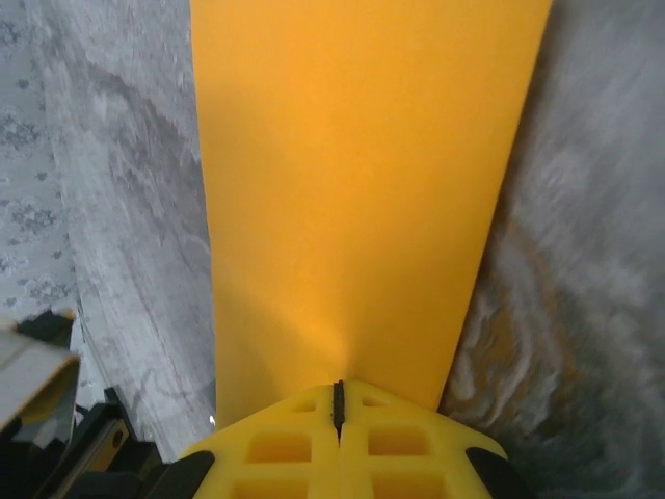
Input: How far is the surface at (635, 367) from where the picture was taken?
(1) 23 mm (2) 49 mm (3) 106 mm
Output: 2
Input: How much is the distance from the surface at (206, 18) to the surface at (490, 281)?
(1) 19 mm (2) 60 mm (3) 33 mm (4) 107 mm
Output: 4
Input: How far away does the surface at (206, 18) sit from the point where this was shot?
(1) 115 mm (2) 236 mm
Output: 1
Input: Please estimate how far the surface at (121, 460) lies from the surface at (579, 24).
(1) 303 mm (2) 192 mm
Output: 2
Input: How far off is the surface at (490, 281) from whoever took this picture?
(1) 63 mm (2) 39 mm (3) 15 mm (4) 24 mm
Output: 1
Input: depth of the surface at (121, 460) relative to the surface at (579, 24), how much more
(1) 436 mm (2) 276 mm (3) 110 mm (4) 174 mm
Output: 3
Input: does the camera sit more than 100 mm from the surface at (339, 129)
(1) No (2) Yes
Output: 1
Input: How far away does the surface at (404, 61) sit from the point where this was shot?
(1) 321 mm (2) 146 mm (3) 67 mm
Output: 3
